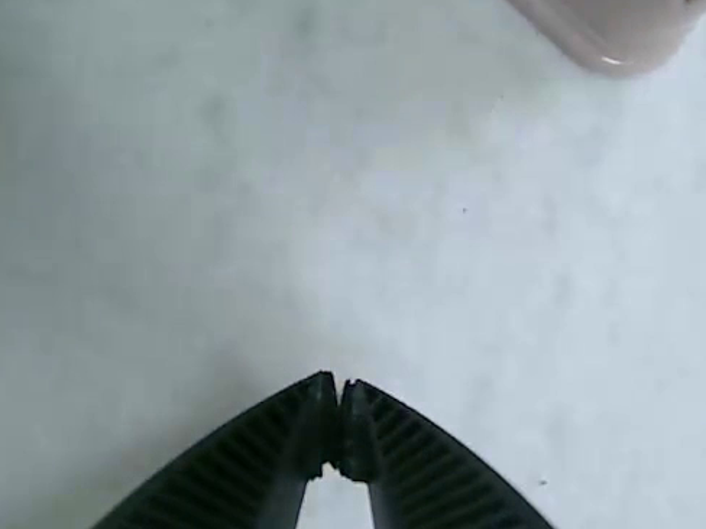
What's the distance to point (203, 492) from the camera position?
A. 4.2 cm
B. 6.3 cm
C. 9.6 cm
C. 9.6 cm
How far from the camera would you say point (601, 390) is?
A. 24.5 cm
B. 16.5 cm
B. 16.5 cm
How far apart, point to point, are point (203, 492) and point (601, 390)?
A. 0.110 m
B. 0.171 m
A. 0.110 m
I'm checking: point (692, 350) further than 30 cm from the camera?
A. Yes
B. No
B. No
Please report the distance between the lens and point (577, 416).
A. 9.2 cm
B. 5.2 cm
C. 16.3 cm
C. 16.3 cm
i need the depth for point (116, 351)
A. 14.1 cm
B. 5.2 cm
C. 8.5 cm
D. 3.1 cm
A. 14.1 cm
